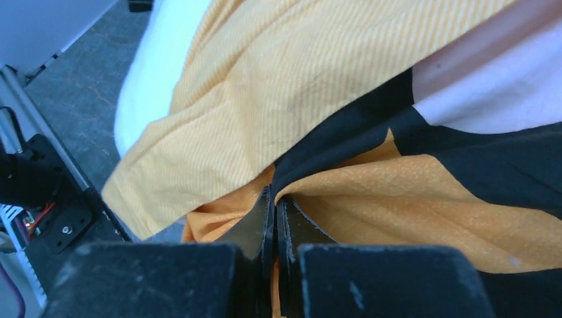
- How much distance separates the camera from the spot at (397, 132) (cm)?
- 13.9 centimetres
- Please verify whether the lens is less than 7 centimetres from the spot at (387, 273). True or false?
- true
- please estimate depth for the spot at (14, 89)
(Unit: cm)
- 51.8 centimetres
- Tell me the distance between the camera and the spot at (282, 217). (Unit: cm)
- 10.0 centimetres
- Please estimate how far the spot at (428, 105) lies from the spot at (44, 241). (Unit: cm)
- 47.5 centimetres
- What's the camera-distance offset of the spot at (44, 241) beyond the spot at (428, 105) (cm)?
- 24.4 centimetres
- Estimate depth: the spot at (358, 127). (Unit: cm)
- 13.8 centimetres
